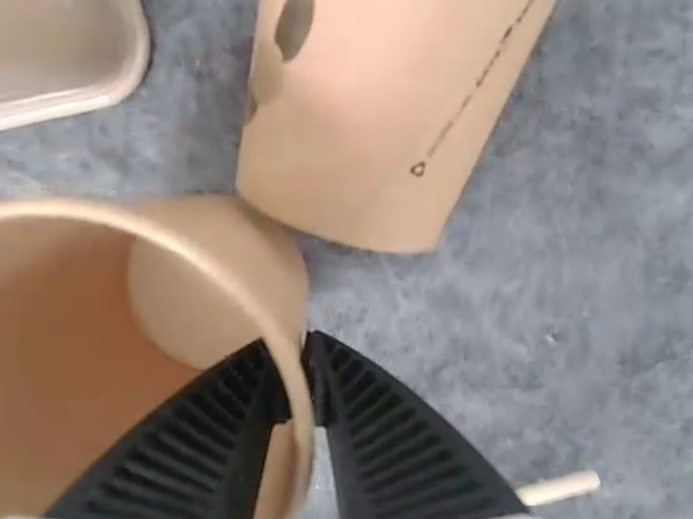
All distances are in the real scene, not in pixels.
Please compute the straight-line distance between pixel (583, 290) and pixel (648, 286). Round it.
2 cm

Report the depth value at pixel (583, 290). Round it.
18 cm

Camera distance of pixel (655, 140)? Round it.
18 cm

Next, the distance between pixel (655, 140) and pixel (460, 270). Round it.
7 cm

What is the distance between pixel (474, 405) and pixel (155, 102), measured point to point? Round it.
14 cm

